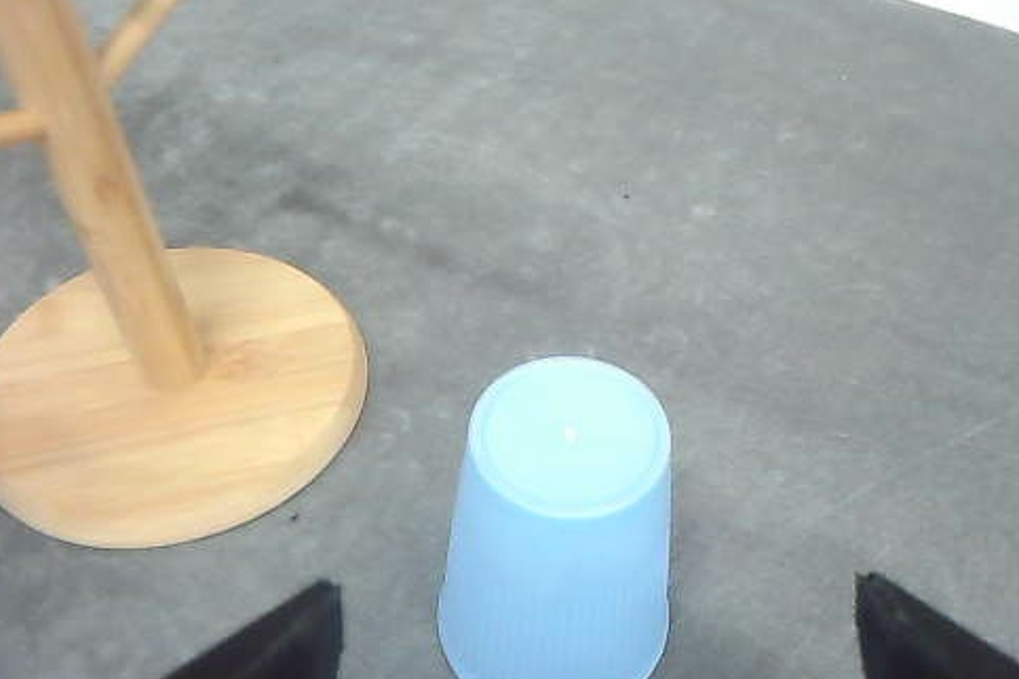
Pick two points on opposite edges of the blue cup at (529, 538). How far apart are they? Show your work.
True size ≈ 6.4 cm
Edge pixels: (451, 537), (666, 542)
Size in the image = √((666 − 451)² + (542 − 537)²) = 215 px
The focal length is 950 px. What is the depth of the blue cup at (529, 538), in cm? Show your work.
Depth = focal length × true size ÷ size in the image = 950 × 6.4 ÷ 215 = 28.3 cm
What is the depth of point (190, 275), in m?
0.419
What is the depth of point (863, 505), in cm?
38.8
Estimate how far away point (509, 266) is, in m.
0.460
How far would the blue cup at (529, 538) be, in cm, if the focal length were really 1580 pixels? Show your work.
Depth = focal length × true size ÷ size in the image = 1580 × 6.4 ÷ 215 = 47.0 cm
